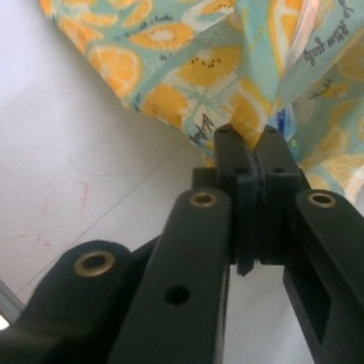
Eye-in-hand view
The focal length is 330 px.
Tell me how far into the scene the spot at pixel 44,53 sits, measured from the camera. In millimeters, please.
The spot at pixel 44,53 is at a depth of 272 millimeters.
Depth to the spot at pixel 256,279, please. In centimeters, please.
Looking through the camera, the spot at pixel 256,279 is about 21.9 centimeters away.
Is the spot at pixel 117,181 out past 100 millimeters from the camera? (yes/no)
yes
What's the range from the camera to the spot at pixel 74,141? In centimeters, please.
The spot at pixel 74,141 sits 24.2 centimeters from the camera.
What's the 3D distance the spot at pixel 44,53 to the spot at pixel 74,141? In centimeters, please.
Measured in 3D, the distance from the spot at pixel 44,53 to the spot at pixel 74,141 is 8.5 centimeters.
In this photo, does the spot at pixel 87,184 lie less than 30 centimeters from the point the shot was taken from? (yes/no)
yes
